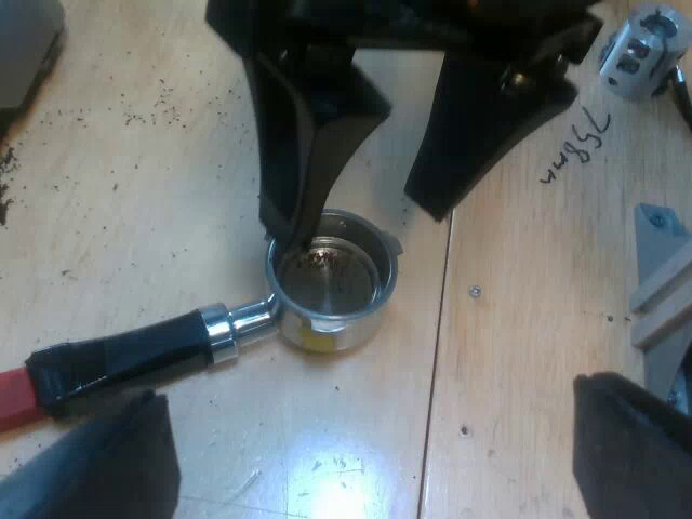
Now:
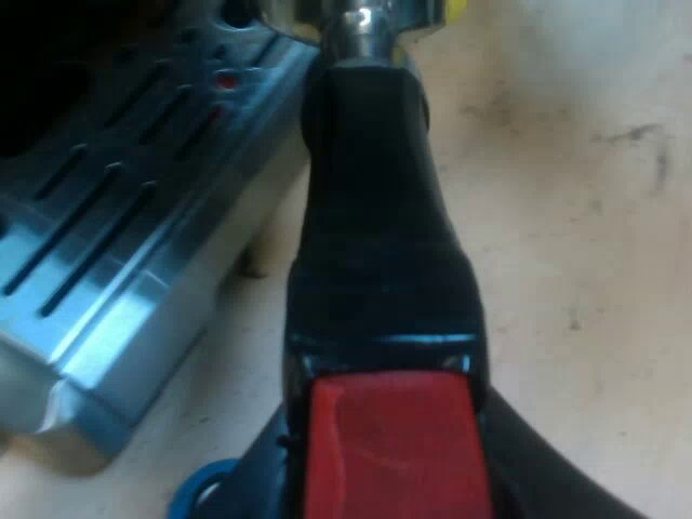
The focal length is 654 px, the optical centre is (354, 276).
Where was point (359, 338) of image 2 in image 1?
moved
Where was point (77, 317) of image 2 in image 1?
out of view
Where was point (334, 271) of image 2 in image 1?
moved
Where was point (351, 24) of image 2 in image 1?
out of view
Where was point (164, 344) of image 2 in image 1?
out of view
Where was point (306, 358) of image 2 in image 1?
moved
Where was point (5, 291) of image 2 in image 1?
out of view
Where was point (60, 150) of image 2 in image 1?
out of view
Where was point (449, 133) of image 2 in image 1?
[111, 146]
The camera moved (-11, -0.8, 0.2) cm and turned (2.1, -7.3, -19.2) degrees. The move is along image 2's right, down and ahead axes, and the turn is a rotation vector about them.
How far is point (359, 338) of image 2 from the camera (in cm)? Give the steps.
Same point in image 1: it moved, so can't triangulate
Estimated depth: about 8.1 cm
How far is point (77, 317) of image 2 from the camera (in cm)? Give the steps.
Same point in image 1: out of view, so can't triangulate
Estimated depth: about 23.3 cm
